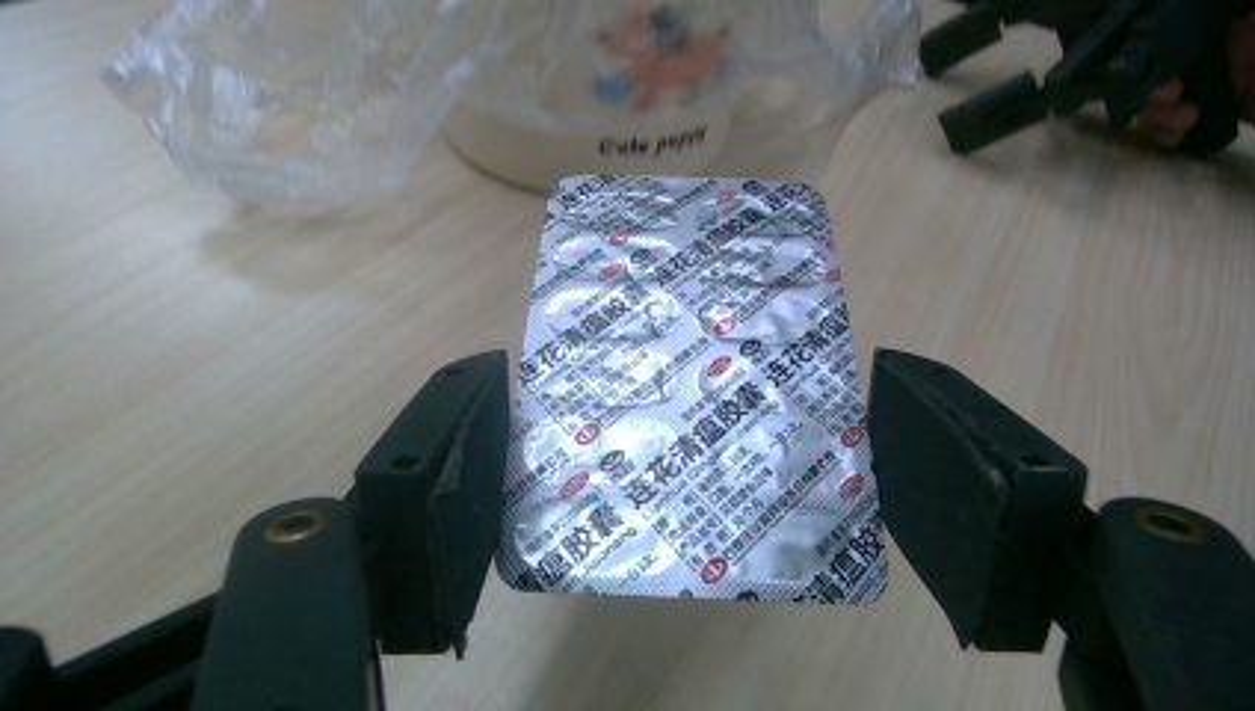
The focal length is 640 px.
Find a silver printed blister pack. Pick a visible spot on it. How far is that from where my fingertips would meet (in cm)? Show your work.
Where the fingertips would meet: at (682, 398), depth ≈ 11.4 cm
Silver printed blister pack: at (691, 481), depth ≈ 9.3 cm
Ahead = object depth − fingertip depth = 9.3 − 11.4 = -2.1 cm
Right of the fingertips ≈ 0.0 cm
Down from the fingertips ≈ 1.1 cm
Total distance = √(ahead² + right² + down²) = √((-2.1)² + 0.0² + 1.1²) = 2.4 cm
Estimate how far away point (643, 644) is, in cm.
14.7
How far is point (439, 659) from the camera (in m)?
0.141
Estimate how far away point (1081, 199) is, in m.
0.290
